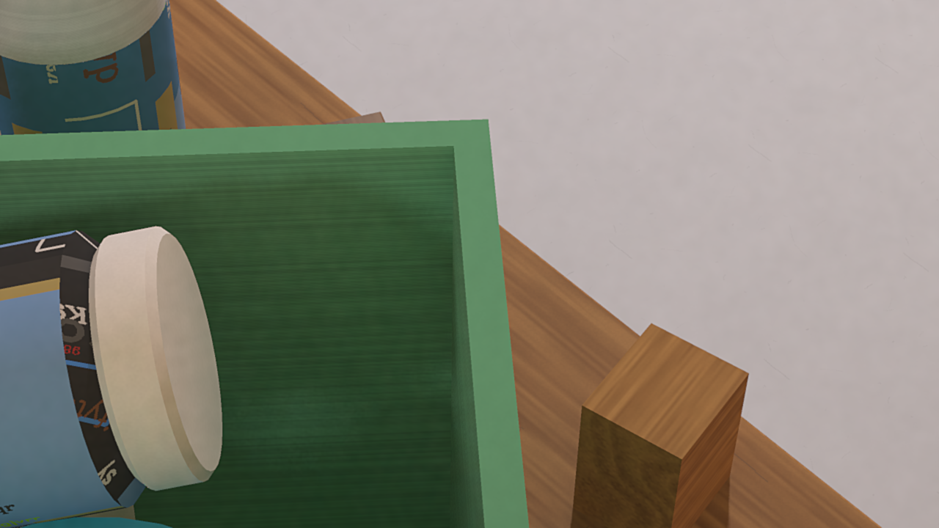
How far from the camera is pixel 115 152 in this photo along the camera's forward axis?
0.472m

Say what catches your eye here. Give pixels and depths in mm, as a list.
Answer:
- jar (102,375): 414 mm

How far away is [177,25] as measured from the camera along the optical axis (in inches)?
30.06

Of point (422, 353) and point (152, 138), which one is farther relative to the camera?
point (422, 353)

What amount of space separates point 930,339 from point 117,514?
133.7 centimetres

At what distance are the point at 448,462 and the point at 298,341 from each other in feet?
0.229

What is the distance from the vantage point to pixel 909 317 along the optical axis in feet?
5.809

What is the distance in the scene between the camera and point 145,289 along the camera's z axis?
1.367 feet

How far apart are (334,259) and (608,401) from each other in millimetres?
112

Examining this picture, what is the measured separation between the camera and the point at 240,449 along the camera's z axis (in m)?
0.559

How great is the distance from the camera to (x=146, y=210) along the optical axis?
0.485 meters

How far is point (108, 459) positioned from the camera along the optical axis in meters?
0.420

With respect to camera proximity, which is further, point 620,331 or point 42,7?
point 620,331

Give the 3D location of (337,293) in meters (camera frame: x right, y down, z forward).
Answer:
(-0.035, 0.008, 0.512)

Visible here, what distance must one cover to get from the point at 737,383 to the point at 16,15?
23.6 centimetres

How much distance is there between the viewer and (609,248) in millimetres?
1824

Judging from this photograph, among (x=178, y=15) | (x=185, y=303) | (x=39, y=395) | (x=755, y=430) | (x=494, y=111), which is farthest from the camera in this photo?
(x=494, y=111)

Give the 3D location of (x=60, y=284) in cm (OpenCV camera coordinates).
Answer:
(-8.7, 0.4, 41.8)
